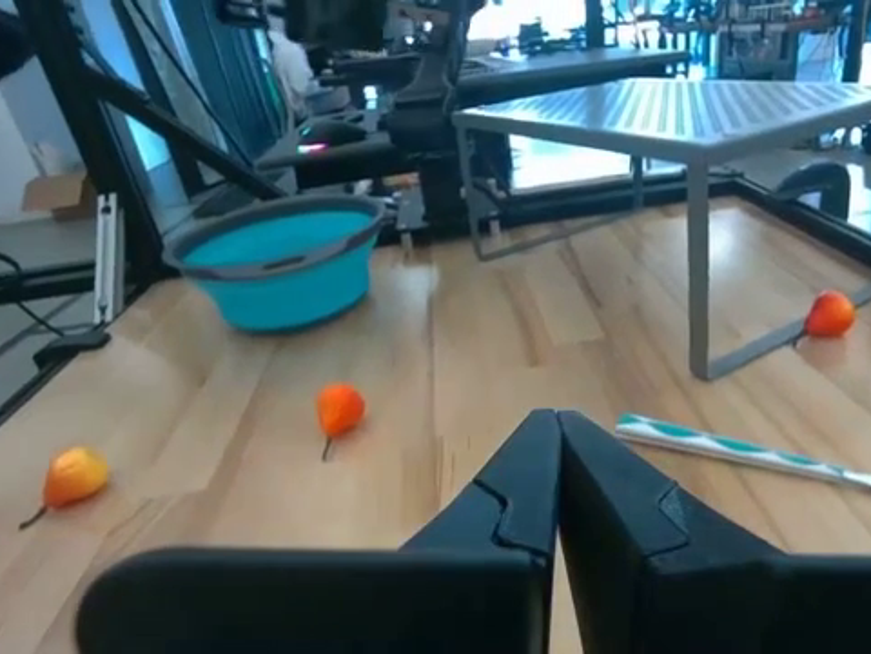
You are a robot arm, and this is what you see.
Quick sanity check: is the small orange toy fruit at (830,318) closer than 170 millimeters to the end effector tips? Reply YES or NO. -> NO
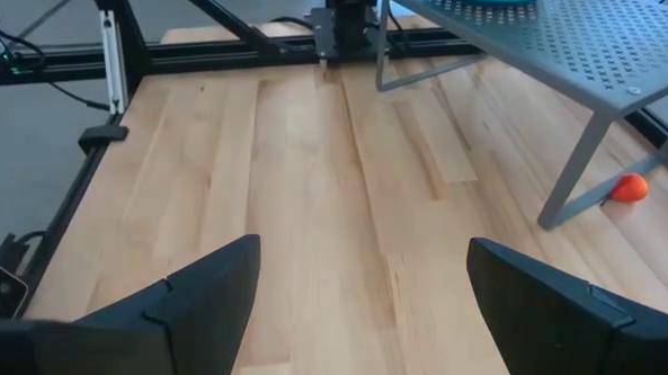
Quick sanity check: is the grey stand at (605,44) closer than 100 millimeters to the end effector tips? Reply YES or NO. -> NO
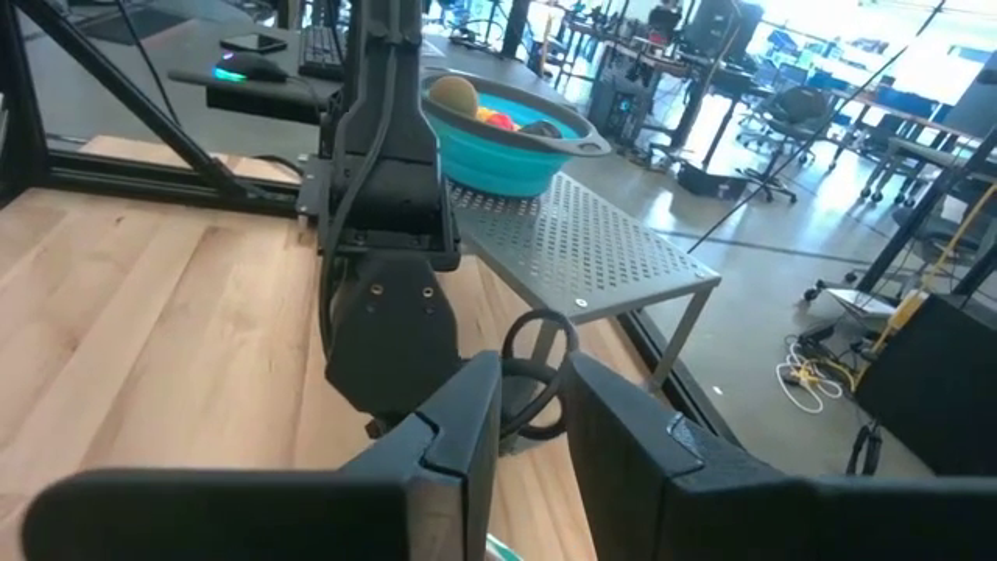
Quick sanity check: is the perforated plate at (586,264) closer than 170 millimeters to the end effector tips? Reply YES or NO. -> NO
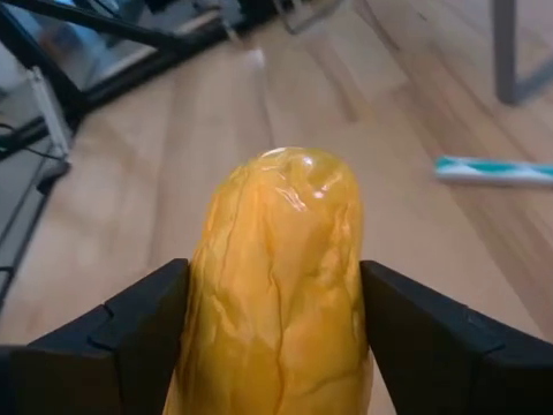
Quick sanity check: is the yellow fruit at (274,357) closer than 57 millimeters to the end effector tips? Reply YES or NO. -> YES
